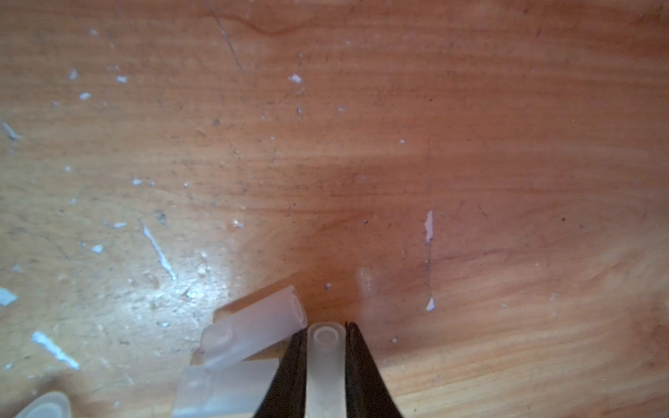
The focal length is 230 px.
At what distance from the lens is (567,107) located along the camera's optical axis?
0.097 metres

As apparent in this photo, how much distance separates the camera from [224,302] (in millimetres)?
91

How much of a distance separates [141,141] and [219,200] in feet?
0.100

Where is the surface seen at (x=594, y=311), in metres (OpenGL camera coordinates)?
(0.132, -0.051, -0.116)

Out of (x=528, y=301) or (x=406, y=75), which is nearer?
(x=406, y=75)

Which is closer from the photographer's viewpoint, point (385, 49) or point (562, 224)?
point (385, 49)

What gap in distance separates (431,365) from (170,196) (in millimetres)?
129

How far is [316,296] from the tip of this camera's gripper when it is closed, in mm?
15

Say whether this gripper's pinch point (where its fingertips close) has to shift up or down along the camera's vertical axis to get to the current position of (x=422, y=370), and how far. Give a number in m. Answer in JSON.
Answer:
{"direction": "down", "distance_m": 0.022}

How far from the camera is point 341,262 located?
0.311ft

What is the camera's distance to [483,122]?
94 mm

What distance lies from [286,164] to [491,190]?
8.6cm

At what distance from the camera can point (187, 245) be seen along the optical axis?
0.086m

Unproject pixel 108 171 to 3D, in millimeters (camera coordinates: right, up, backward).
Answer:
(-74, 10, -79)

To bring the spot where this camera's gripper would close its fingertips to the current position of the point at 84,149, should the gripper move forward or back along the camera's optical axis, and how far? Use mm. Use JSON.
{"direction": "back", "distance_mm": 17}

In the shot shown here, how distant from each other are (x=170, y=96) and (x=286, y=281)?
2.90 inches

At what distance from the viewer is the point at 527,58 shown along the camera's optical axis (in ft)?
0.301

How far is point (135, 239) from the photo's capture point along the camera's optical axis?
84 mm

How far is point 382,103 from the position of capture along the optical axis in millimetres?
87

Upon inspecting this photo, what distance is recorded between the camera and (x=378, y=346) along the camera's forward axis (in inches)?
4.05

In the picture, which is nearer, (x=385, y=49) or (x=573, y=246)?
(x=385, y=49)

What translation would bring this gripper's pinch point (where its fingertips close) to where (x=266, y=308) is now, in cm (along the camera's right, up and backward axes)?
(-2.2, 1.2, 0.5)

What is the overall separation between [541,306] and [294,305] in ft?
0.383

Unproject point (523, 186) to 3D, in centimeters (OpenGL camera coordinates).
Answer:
(8.4, 0.6, -10.0)

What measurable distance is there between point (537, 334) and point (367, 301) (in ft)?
0.291
